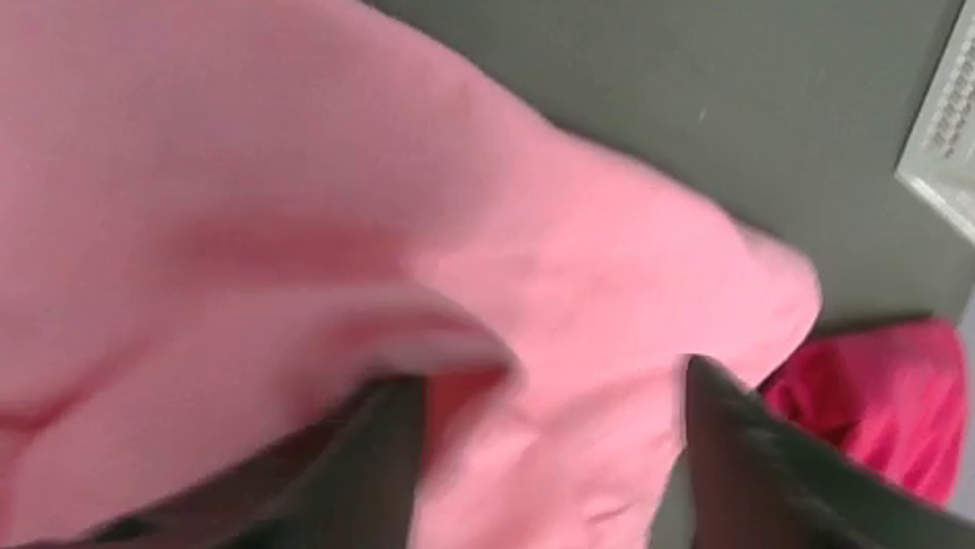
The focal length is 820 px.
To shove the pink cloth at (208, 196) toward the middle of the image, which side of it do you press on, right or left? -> left
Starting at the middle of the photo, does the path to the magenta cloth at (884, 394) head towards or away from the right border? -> towards
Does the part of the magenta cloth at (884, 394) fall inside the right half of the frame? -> yes
